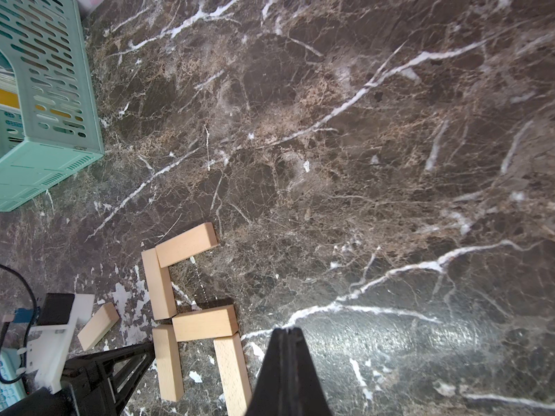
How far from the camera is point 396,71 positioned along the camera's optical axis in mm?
212

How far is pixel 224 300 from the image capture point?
0.967ft

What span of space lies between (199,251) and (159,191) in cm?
10.9

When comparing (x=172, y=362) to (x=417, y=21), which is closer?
(x=417, y=21)

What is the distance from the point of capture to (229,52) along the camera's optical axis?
0.931 feet

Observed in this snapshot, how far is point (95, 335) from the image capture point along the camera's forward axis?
0.38m

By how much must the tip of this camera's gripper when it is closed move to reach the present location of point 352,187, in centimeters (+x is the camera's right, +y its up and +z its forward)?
(7.1, 7.0, 13.4)

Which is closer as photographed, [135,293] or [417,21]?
[417,21]

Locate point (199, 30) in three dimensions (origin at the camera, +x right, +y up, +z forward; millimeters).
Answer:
(-98, 211, 301)

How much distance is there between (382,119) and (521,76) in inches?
4.04

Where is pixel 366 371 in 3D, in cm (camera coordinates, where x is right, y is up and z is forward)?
(8.9, -15.2, 22.7)

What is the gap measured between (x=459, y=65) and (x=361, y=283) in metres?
0.20

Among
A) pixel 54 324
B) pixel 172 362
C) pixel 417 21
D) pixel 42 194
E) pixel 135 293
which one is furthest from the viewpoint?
pixel 42 194

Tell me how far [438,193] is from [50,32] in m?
0.55

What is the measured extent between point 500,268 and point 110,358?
1.312 ft

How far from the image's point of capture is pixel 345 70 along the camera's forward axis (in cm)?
23.0

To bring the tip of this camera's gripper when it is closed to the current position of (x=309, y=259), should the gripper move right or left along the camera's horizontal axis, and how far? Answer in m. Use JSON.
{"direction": "right", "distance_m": 0.031}

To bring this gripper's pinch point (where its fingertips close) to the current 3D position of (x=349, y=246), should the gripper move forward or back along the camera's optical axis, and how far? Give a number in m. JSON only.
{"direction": "forward", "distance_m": 0.137}

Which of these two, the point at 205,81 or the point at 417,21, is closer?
the point at 417,21

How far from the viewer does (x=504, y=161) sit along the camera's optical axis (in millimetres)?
182

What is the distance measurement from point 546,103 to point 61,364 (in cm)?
48.5

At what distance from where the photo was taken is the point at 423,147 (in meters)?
0.20

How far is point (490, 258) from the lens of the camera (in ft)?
0.61

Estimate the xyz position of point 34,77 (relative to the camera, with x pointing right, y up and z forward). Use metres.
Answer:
(-0.325, 0.164, 0.325)

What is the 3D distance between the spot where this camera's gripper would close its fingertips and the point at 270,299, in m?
0.18

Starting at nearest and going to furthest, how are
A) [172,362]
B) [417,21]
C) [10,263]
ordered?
[417,21] → [172,362] → [10,263]

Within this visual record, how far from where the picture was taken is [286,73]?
255 mm
